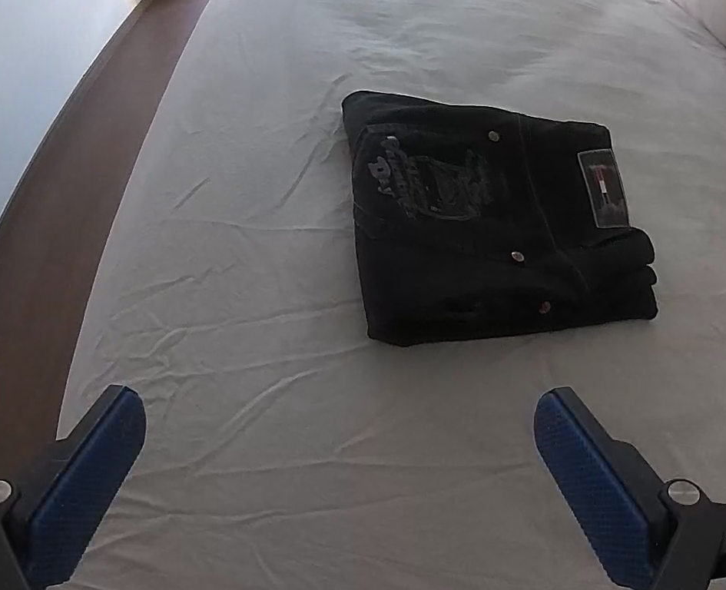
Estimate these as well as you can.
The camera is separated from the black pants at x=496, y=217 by 325 millimetres.
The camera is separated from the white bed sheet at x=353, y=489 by 231 millimetres.
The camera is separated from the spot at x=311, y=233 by 320 millimetres.
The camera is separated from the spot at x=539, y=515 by 227 millimetres.
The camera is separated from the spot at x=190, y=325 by 275 millimetres.
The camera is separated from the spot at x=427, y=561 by 212 millimetres.
